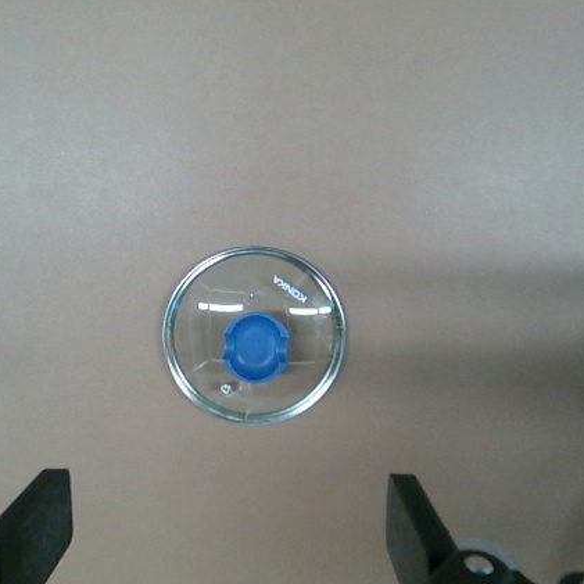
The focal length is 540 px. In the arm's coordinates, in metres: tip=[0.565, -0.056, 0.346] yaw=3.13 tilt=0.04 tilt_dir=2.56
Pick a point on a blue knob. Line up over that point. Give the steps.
Blue knob: pixel (254, 354)
Going straight down, the gripper lands at: (241, 336)
Error right in the image ≈ 0.011 m
Error up in the image ≈ -0.015 m
Image right, in the arm's axes = (cos(yaw), sin(yaw)) = (cos(3.13), sin(3.13)) = (-1.000, 0.012)
Image up, in the arm's axes = (-sin(yaw), cos(yaw)) = (-0.012, -1.000)
Move = error right × image right + error up × image up = 0.011 × (-1.000, 0.012) + (-0.015) × (-0.012, -1.000) = (-0.011, 0.015) m
New position = tip + move = (0.565, -0.056) + (-0.011, 0.015) = (0.554, -0.041) m
Distance to move = √((-0.011)² + 0.015²) = 0.019 m
Lined up before moving (within 0.02 m)? 0.019 < 0.02, so yes
